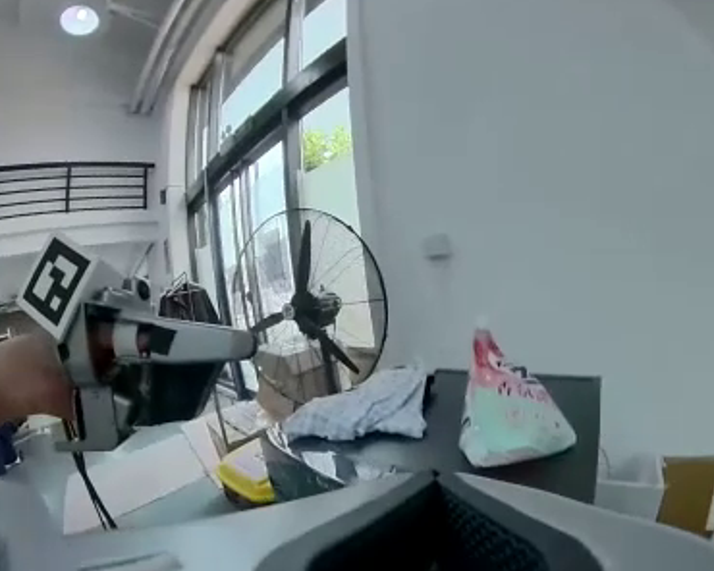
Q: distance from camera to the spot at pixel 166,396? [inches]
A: 9.0 inches
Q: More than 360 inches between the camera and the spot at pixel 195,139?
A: nope
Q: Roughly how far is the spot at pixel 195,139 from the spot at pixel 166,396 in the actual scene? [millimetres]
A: 4465 millimetres
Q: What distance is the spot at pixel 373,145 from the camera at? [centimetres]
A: 126.3 centimetres
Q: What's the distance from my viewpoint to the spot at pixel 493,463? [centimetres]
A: 28.7 centimetres
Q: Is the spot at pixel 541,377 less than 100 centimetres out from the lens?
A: yep
